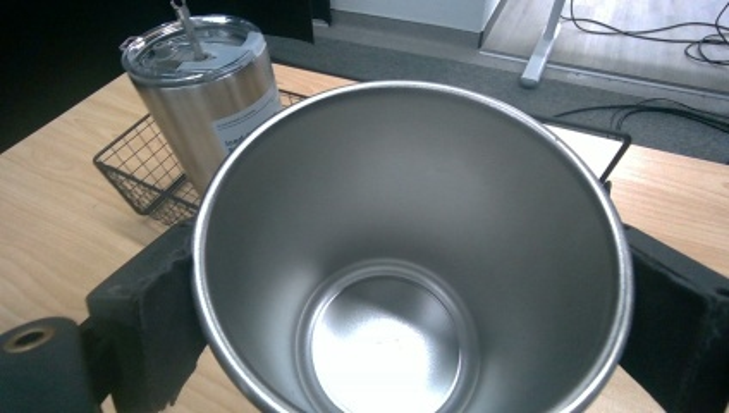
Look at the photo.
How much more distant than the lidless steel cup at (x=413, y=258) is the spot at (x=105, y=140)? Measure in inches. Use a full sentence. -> The additional distance from the camera to the spot at (x=105, y=140), beyond the lidless steel cup at (x=413, y=258), is 13.0 in.
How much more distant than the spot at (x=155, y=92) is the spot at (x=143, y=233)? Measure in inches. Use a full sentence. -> The additional distance from the camera to the spot at (x=143, y=233), beyond the spot at (x=155, y=92), is 5.3 in.
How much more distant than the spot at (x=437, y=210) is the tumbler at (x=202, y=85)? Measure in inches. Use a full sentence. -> The additional distance from the camera to the tumbler at (x=202, y=85), beyond the spot at (x=437, y=210), is 4.5 in.
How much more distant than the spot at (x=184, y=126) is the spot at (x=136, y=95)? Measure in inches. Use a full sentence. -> The additional distance from the camera to the spot at (x=136, y=95), beyond the spot at (x=184, y=126), is 10.6 in.
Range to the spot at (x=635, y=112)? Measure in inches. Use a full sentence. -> The spot at (x=635, y=112) is at a depth of 53.5 in.
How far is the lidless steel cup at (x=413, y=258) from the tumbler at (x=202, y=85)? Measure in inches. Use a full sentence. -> The distance from the lidless steel cup at (x=413, y=258) to the tumbler at (x=202, y=85) is 6.8 in.
